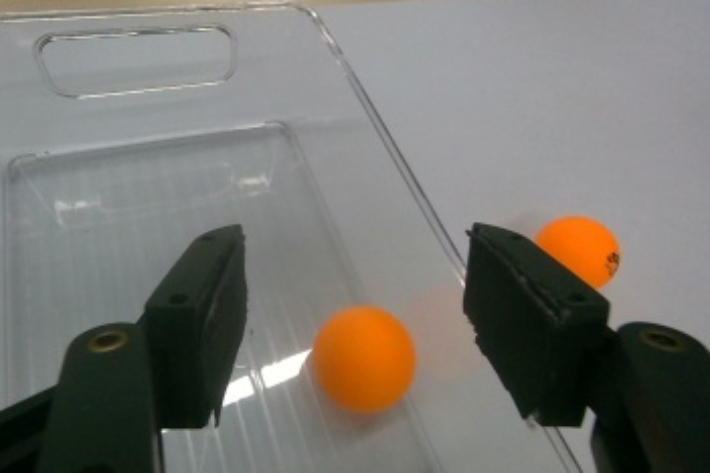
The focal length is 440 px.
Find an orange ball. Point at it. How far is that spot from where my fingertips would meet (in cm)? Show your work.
Where the fingertips would meet: at (351, 259), depth ≈ 11.4 cm
Orange ball: at (363, 356), depth ≈ 16.2 cm
Ahead = object depth - fingertip depth = 16.2 - 11.4 = 4.8 cm
Right of the fingertips ≈ 0.9 cm
Down from the fingertips ≈ 3.9 cm
Distance = sqrt(ahead^2 + right^2 + down^2) = sqrt(4.8^2 + 0.9^2 + 3.9^2) = 6.2 cm
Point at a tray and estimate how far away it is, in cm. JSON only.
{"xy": [104, 134], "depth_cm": 24.1}
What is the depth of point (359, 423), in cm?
18.5
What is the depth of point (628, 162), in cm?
30.6
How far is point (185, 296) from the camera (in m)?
0.073
